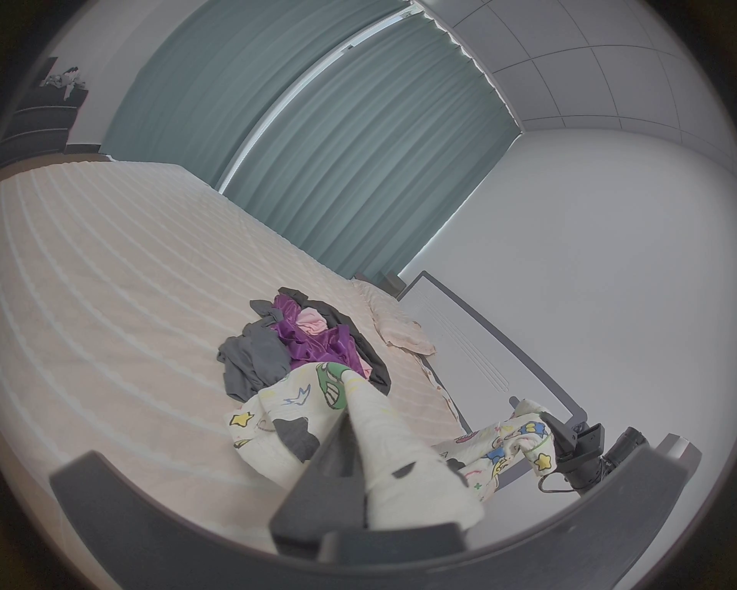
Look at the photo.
The photo places the point at (480, 378) at a depth of 2.9 ft.
The point at (393, 147) lies at roughly 4.7 ft from the camera.
The camera sees the point at (471, 254) at a depth of 4.5 ft.
As the crow flies, the point at (480, 378) to the point at (250, 207) is 6.4 ft.
The point at (437, 199) sits 5.6 ft from the camera.
The photo places the point at (250, 207) at a depth of 4.6 ft.
